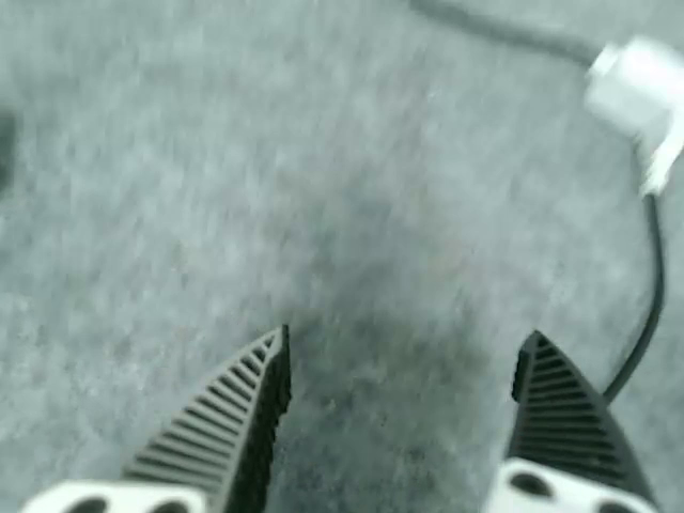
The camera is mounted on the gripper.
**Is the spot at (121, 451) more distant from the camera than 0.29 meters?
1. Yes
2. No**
2. No

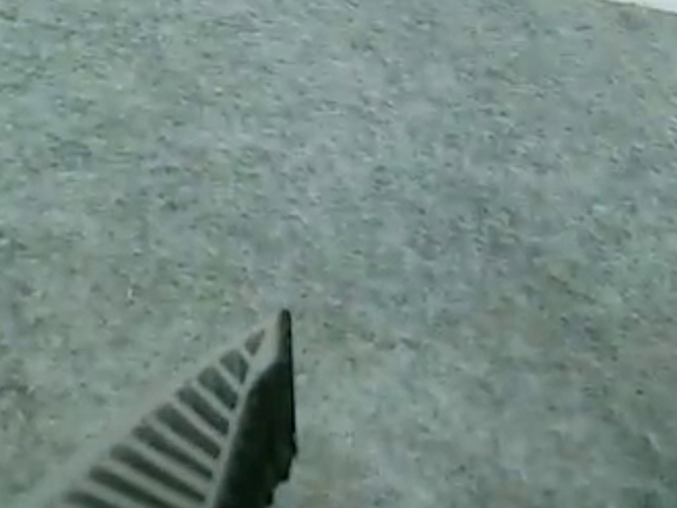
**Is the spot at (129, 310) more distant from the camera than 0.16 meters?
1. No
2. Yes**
2. Yes

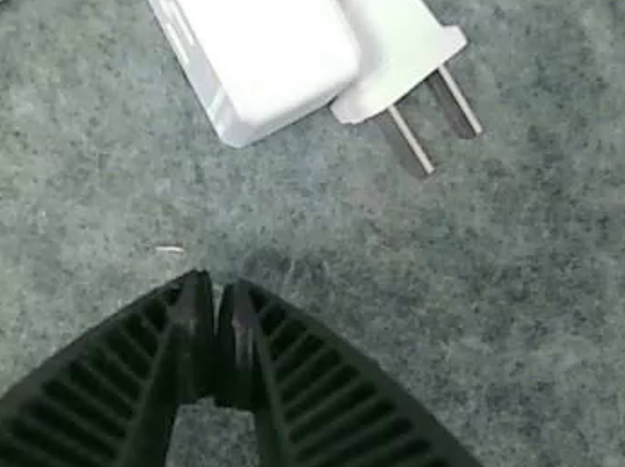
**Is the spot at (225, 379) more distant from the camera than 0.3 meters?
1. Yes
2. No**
2. No

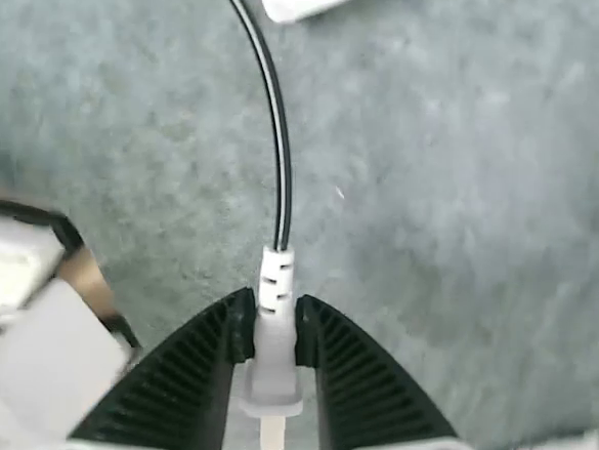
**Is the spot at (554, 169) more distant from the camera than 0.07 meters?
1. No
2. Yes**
2. Yes

